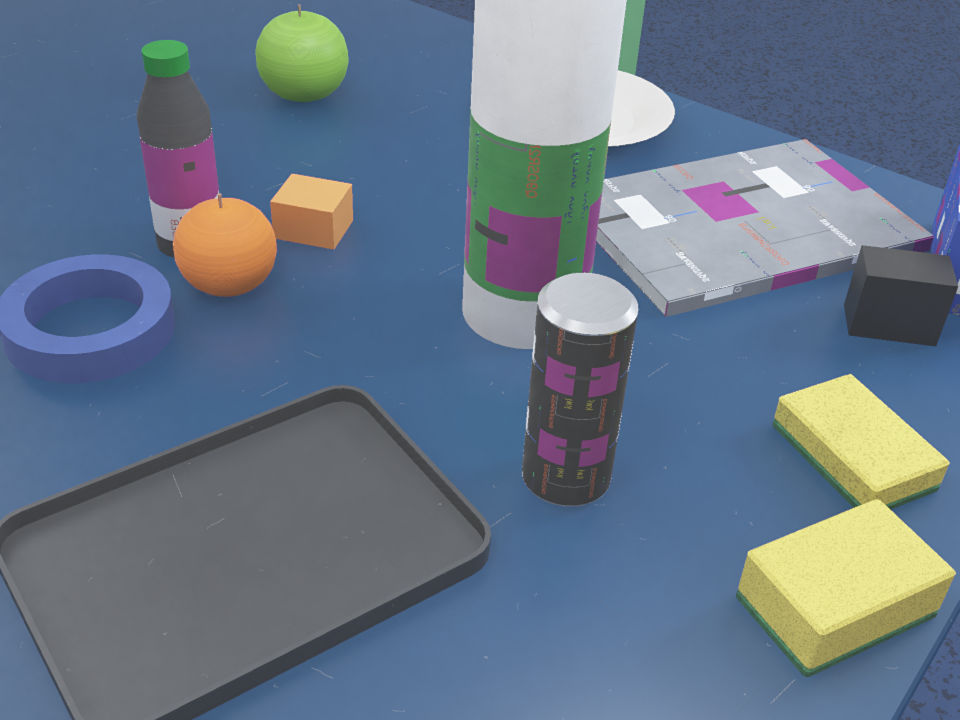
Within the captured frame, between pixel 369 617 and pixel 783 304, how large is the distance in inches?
16.06

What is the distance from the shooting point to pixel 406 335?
793mm

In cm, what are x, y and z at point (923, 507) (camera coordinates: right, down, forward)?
(26.3, 8.7, 68.6)

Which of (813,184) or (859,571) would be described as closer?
(859,571)

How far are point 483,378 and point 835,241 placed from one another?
313mm

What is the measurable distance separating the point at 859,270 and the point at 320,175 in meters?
0.431

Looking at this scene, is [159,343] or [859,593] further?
[159,343]

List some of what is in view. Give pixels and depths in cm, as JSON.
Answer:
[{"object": "bottle", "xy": [174, 139], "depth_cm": 79.1}, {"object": "block", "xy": [900, 295], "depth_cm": 78.8}]

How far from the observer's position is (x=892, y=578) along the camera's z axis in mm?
594

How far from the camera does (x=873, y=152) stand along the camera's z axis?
2.286 meters

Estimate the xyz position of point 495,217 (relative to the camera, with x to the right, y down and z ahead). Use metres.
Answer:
(0.010, -0.090, 0.731)

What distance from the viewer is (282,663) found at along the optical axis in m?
0.573

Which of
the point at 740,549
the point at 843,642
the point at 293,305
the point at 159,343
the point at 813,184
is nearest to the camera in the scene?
the point at 843,642

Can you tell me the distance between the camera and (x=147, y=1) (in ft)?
3.982

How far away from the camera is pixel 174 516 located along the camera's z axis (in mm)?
651

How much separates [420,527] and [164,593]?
0.466ft

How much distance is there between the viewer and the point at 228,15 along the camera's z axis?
119.5 cm

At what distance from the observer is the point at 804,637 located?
1.897 ft
